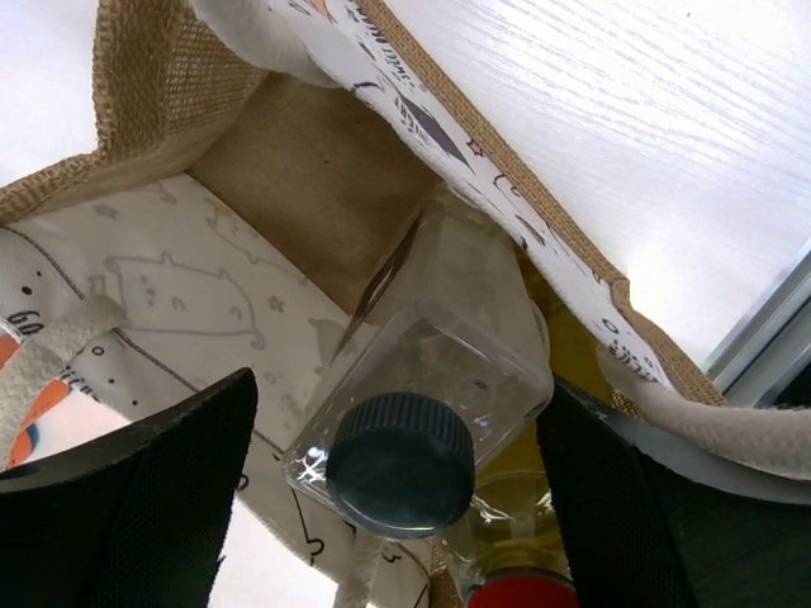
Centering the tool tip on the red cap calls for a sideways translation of 0.030 meters to the right.
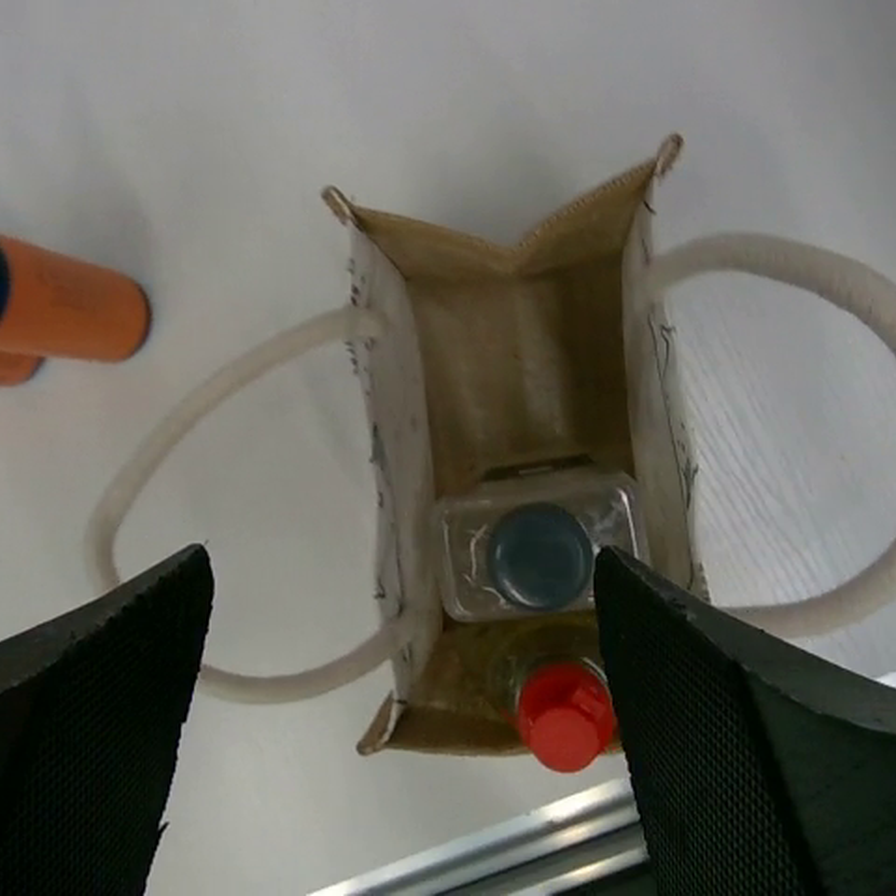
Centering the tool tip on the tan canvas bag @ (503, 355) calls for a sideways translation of 0.052 meters to the right.
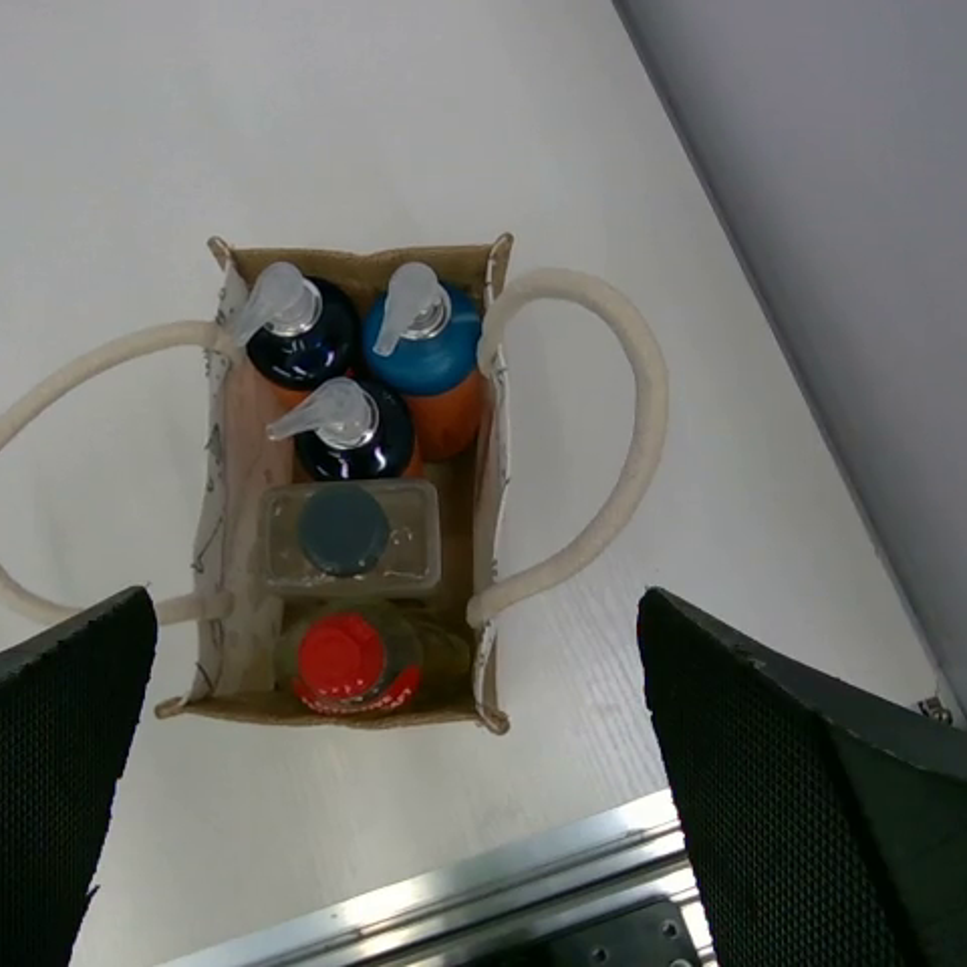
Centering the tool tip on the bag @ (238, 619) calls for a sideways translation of 0.077 meters to the left.
